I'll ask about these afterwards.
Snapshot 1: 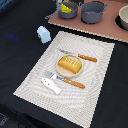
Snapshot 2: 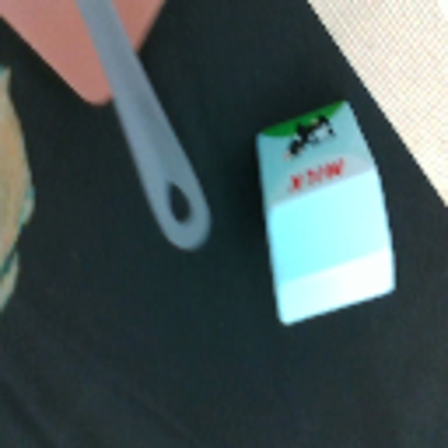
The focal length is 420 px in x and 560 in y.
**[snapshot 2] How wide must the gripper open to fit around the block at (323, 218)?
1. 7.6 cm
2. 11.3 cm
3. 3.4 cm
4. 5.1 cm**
4.

